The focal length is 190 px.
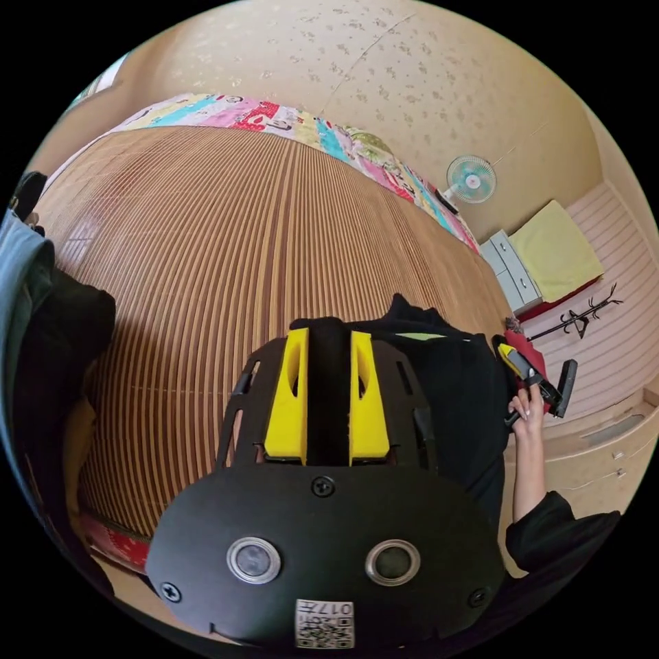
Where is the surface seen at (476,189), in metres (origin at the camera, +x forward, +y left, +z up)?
(1.124, -1.278, 1.310)

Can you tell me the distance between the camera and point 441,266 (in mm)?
636

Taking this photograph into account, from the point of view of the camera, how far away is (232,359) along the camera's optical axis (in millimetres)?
198

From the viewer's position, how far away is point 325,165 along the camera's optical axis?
524 mm

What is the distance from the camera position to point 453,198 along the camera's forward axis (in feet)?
4.575

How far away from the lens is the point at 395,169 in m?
0.991

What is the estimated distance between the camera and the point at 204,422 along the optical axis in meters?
0.159

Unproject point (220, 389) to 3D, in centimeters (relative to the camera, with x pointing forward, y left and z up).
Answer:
(18.0, 12.0, -5.6)

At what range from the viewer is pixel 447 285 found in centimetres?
60.2

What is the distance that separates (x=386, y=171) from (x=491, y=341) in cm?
114.6

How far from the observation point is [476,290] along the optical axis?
0.783m

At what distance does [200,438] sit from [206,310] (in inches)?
5.62

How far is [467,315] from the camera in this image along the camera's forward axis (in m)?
0.606

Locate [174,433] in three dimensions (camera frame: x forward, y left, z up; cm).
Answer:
(13.9, 15.9, -9.7)
